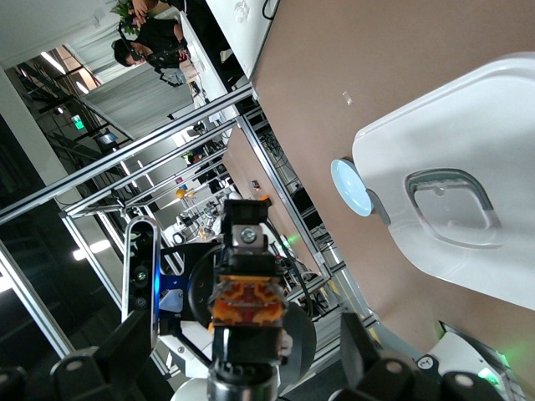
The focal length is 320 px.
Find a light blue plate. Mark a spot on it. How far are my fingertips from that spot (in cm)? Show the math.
Where the fingertips would meet: at (248, 319), depth ≈ 16.4 cm
Light blue plate: at (349, 185), depth ≈ 96.1 cm
Ahead = object depth − fingertip depth = 96.1 − 16.4 = 79.7 cm
Right of the fingertips ≈ 24.9 cm
Down from the fingertips ≈ -10.7 cm
Distance = √(ahead² + right² + down²) = √(79.7² + 24.9² + (-10.7)²) = 84.2 cm
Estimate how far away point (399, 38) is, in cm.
50.7
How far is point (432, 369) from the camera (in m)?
0.750
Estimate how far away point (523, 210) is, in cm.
27.4
